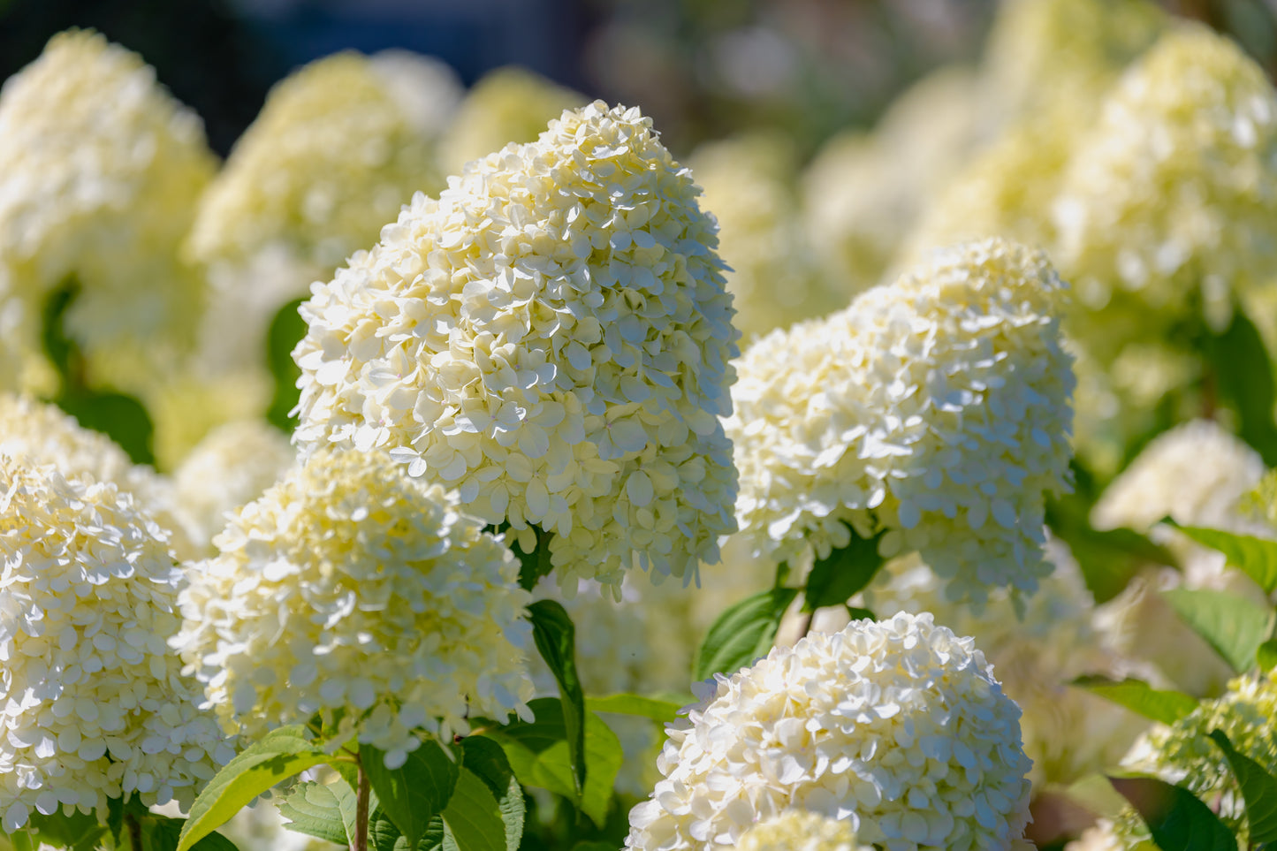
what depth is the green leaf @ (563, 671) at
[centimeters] Roughly 75.0cm from the viewpoint.
